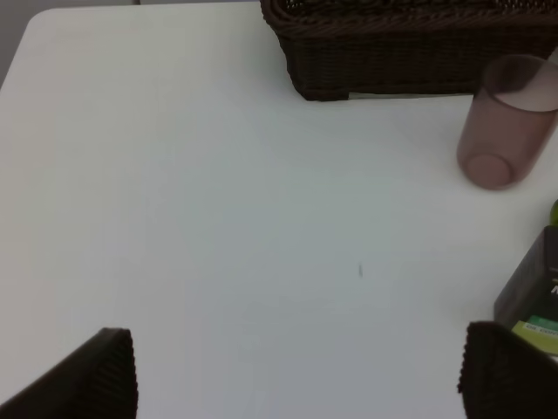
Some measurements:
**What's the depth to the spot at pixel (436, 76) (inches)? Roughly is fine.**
Maybe 21 inches.

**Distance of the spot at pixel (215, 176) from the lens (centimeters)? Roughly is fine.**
I'd estimate 52 centimeters.

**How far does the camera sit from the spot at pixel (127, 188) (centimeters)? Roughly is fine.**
Depth: 51 centimeters.

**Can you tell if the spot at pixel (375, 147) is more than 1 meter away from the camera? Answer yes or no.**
no

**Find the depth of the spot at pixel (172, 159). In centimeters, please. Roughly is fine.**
About 53 centimeters from the camera.

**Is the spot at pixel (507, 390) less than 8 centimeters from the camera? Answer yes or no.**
no

